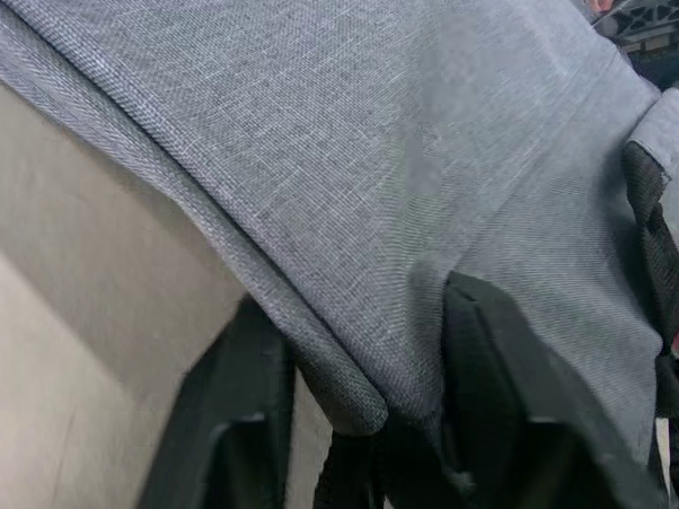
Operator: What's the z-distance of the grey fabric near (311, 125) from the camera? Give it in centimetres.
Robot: 8 centimetres
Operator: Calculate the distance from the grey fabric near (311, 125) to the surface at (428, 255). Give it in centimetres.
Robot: 3 centimetres
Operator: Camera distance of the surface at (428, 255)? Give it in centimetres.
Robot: 9 centimetres
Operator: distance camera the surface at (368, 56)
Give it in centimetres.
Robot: 10 centimetres
